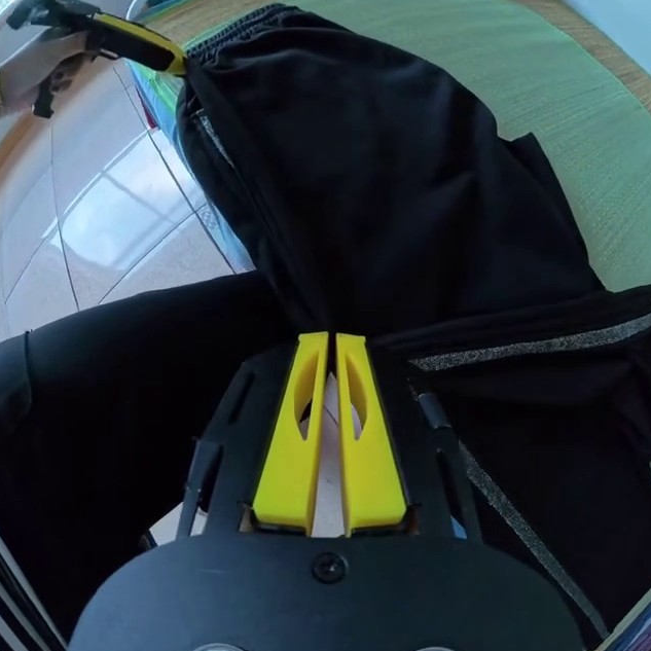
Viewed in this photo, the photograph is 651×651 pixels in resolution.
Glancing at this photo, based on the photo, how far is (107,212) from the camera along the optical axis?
1261mm

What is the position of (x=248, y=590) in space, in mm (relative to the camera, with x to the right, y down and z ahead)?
(-14, 47, 37)

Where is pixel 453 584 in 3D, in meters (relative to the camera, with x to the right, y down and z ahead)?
(0.024, 0.048, 0.037)

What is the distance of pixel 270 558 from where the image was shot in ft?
0.140

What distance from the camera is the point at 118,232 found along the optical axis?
1.227m

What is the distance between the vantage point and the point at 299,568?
0.042 metres

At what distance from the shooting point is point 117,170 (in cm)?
126.9

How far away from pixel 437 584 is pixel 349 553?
1.8 cm

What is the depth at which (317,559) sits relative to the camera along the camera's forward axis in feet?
0.142

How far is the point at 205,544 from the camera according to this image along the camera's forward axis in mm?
44

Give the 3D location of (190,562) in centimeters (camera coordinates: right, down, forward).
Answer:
(-2.6, 4.4, 4.1)

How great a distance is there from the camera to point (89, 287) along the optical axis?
1.198 meters

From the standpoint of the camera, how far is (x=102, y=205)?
127.4cm
